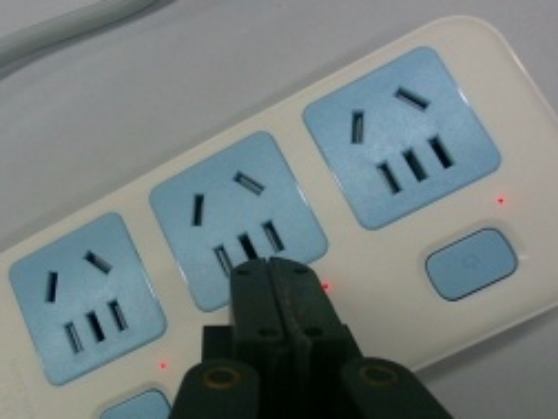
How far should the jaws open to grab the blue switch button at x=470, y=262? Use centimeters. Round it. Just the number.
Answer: 1
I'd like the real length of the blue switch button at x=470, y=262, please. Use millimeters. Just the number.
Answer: 19
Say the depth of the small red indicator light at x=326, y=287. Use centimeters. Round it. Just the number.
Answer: 11
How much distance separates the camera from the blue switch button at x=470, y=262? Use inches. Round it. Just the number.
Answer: 4
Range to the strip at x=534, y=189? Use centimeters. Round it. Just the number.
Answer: 10
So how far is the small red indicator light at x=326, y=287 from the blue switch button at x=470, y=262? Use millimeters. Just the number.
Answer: 31
